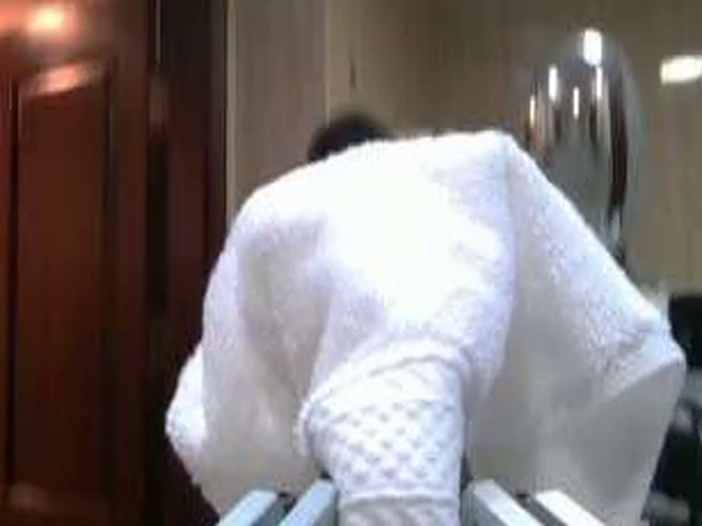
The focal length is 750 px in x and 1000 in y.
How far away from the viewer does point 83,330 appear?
1.996 metres

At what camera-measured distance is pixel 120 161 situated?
198.4 cm

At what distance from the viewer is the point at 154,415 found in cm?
191.1

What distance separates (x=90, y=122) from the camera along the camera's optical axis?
2.037m

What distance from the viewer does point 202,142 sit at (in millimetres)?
1892

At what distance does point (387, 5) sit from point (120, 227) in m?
0.960

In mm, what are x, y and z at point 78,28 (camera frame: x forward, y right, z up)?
(2073, -776, 504)

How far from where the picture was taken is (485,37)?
272.6 centimetres

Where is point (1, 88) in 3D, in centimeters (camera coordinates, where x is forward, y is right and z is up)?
(219.2, -105.5, 39.8)

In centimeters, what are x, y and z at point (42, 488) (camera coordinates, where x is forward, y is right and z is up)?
(201.6, -84.5, -46.0)

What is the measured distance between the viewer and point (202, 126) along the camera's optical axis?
1894 mm

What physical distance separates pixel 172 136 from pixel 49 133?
43.4 centimetres

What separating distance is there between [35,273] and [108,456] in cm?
46.7

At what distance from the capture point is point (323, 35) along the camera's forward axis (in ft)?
6.202

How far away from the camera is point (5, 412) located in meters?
2.103
